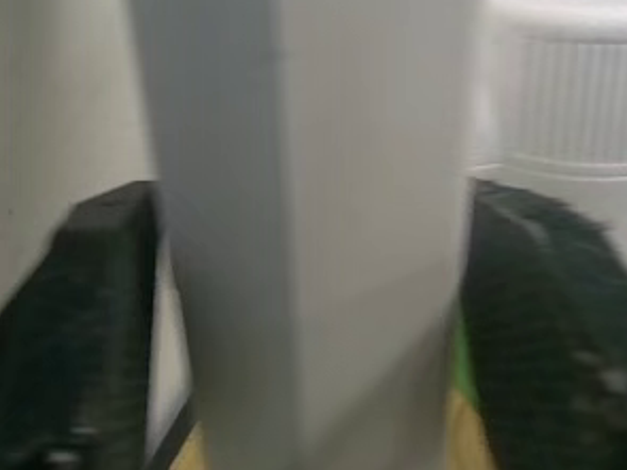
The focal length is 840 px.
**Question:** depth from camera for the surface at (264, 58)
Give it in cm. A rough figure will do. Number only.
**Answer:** 7

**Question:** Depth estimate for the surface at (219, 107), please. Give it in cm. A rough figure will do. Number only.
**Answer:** 7

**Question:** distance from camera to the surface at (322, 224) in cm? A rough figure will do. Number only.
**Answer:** 7

